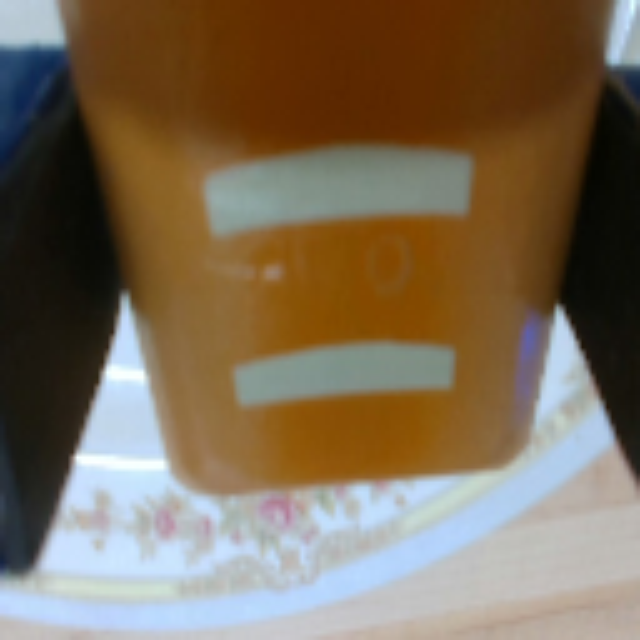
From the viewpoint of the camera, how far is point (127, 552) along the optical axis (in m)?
0.159

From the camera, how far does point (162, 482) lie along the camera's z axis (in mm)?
156

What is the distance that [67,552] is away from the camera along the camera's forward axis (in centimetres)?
15.8

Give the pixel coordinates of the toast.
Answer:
[337, 252]

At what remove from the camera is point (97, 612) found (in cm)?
16.2

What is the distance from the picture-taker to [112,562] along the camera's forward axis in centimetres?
15.9

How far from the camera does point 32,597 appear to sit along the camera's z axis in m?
0.160
